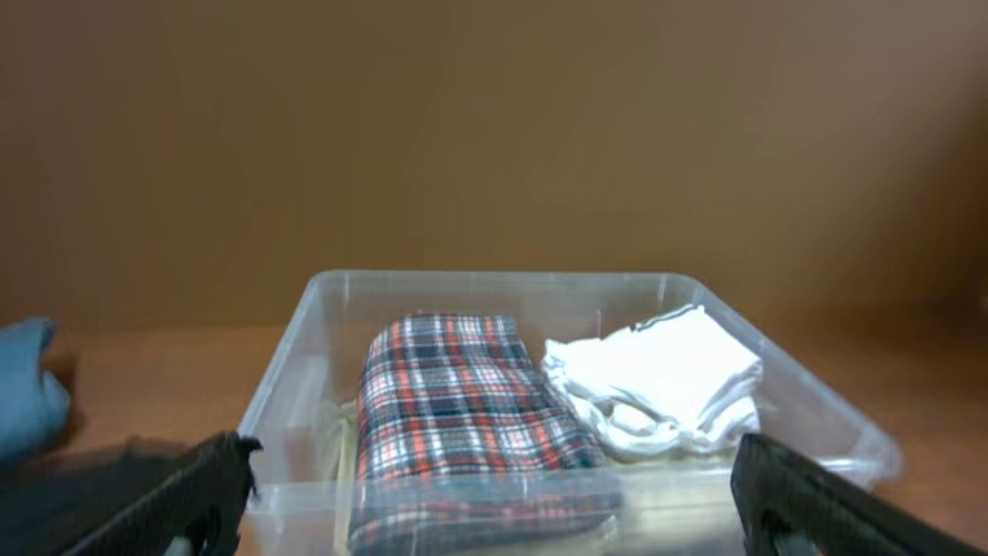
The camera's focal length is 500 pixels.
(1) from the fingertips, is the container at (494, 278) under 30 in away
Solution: yes
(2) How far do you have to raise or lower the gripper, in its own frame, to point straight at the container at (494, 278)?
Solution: down: 14.6 cm
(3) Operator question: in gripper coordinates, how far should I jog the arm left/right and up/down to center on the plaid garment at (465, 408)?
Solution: left: 2.3 cm, then down: 17.8 cm
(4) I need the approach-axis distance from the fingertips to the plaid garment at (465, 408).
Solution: 22.2 cm
